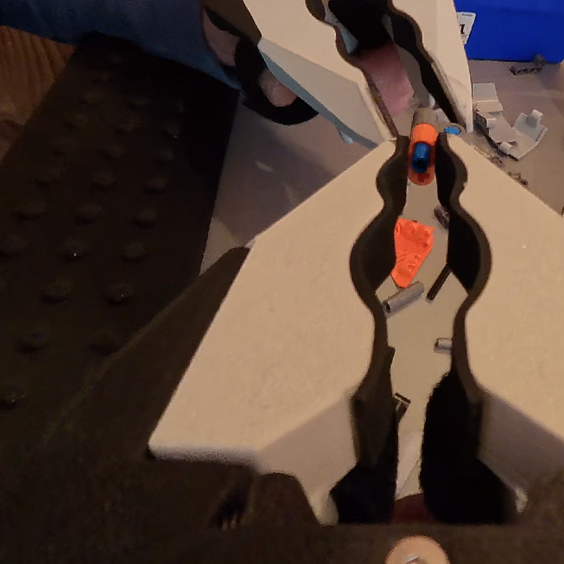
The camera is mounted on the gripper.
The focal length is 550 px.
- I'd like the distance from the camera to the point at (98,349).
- I'd estimate 244 millimeters.
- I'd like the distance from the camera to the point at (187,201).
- I'd estimate 294 millimeters.
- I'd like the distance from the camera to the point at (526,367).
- I'd estimate 70 millimeters.
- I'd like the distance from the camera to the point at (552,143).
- I'd estimate 375 millimeters.
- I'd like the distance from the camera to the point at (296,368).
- I'd estimate 78 millimeters.
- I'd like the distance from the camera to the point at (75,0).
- I'd estimate 361 millimeters.
